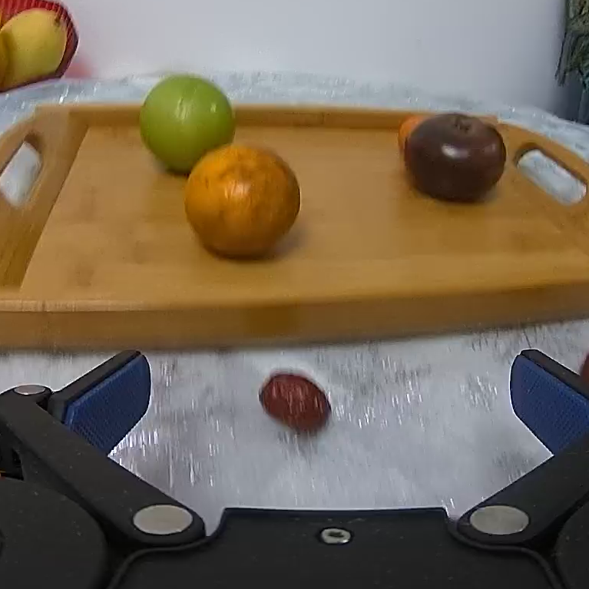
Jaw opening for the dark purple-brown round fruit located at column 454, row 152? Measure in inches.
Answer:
Best guess: 2.5 inches.
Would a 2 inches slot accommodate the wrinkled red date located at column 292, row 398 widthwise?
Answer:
Yes
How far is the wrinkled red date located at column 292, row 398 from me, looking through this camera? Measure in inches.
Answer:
Somewhere near 7.7 inches.
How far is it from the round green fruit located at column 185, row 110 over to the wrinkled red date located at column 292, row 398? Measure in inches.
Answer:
It's about 7.7 inches.
